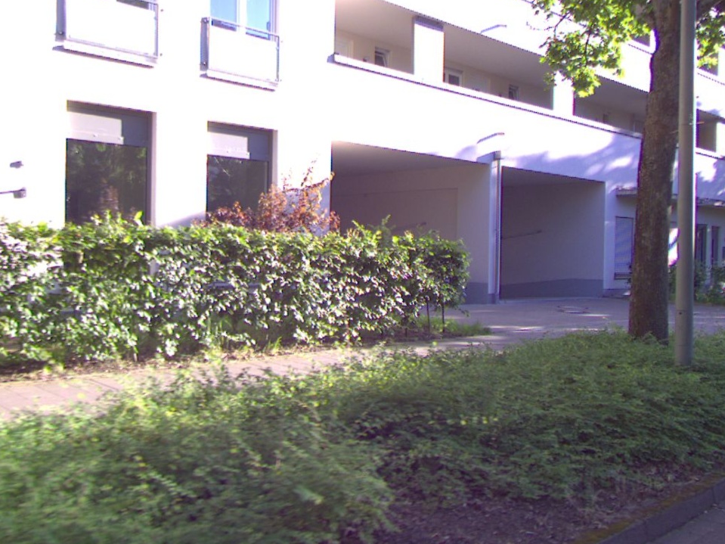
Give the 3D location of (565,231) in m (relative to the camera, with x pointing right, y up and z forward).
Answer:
(6.65, 1.32, 26.25)

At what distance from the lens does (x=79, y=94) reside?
1166 centimetres

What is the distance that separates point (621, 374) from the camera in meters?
6.32

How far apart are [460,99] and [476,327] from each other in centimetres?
797

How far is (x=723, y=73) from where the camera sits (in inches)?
1253

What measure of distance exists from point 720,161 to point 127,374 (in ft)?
98.4

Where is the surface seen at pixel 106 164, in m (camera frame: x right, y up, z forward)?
(-5.46, 2.21, 15.42)

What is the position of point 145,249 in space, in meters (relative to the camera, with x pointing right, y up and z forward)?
(-2.39, 0.24, 8.02)

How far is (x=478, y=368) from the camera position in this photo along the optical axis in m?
6.30

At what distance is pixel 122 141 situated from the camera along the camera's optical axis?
12.5 metres

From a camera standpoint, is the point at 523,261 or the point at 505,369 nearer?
the point at 505,369

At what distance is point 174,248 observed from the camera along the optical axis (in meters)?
8.31

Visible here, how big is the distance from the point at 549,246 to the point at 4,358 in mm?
21762

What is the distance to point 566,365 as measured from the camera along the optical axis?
6472 mm

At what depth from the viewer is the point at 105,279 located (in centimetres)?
777

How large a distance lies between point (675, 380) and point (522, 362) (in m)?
1.14

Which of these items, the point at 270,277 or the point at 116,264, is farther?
the point at 270,277

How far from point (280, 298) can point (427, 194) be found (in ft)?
41.5

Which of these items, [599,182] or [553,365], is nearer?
[553,365]

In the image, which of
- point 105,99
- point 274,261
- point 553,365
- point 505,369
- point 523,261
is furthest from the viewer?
point 523,261

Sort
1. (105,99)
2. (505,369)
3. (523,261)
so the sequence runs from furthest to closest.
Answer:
1. (523,261)
2. (105,99)
3. (505,369)

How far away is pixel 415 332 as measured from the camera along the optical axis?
39.8 feet

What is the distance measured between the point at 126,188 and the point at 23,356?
821 cm
